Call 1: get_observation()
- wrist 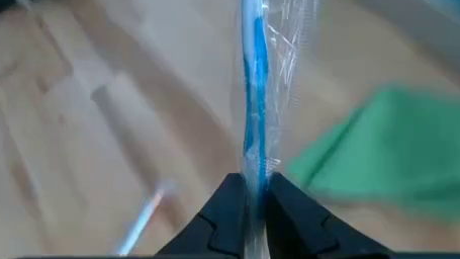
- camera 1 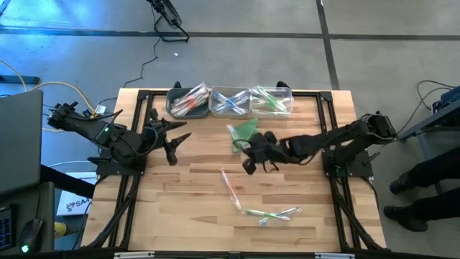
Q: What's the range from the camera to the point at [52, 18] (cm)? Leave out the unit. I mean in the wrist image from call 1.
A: 41.7
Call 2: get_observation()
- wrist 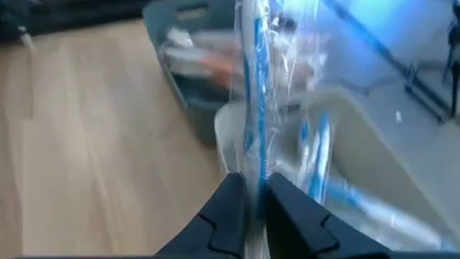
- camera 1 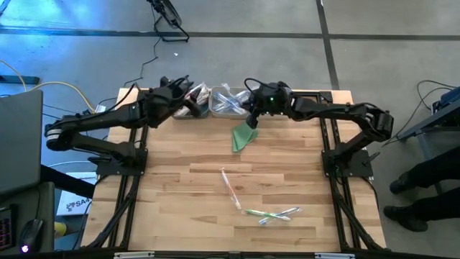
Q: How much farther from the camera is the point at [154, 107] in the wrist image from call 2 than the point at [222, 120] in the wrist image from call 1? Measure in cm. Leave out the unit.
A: 10.3
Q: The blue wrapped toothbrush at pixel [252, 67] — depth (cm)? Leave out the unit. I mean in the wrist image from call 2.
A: 10.2
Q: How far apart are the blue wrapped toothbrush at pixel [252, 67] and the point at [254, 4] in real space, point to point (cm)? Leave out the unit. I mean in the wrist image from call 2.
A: 1.9
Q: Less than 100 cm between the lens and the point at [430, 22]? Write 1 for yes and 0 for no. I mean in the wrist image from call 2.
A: 0
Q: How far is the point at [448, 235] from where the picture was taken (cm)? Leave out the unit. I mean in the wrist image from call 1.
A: 22.8
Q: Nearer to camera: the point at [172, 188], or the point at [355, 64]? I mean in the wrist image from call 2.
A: point at [172, 188]
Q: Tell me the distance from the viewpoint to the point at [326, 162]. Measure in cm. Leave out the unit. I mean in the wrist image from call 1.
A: 25.0
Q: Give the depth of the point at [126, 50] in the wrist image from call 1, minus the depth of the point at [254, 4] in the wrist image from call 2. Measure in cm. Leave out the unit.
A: 26.5
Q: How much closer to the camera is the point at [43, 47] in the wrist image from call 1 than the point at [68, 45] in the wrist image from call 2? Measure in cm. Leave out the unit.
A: 8.3
